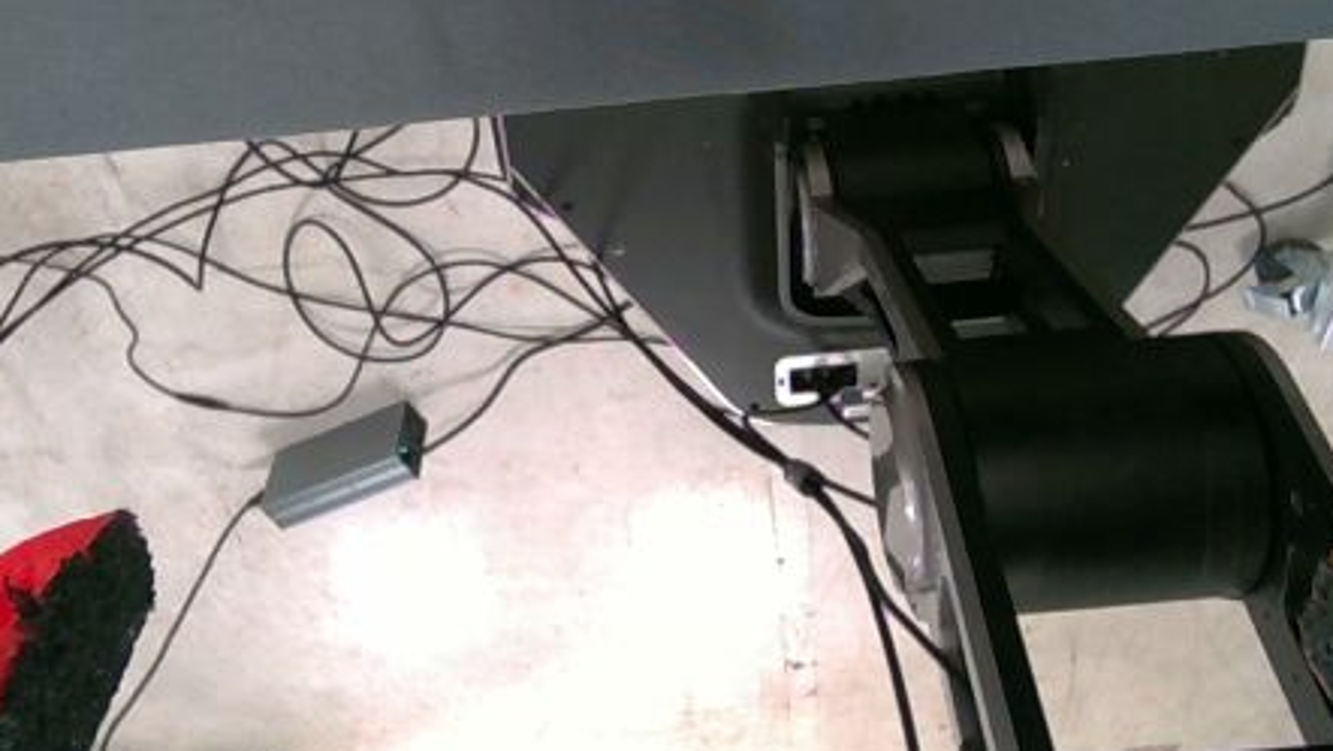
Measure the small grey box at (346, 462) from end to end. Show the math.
True span: about 21.2 cm
Edges: (264, 493), (423, 434)
Span in pixels = sqrt((423 - 264)^2 + (493 - 434)^2) = 170 px
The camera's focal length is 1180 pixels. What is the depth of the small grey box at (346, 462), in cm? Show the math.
Distance = focal length * true span / span in pixels = 1180 * 21.2 / 170 = 147.2 cm
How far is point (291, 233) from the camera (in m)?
1.29
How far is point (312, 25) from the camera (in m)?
0.23
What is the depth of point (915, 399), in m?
0.53
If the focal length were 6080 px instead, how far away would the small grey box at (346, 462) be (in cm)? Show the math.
Distance = focal length * true span / span in pixels = 6080 * 21.2 / 170 = 758.2 cm
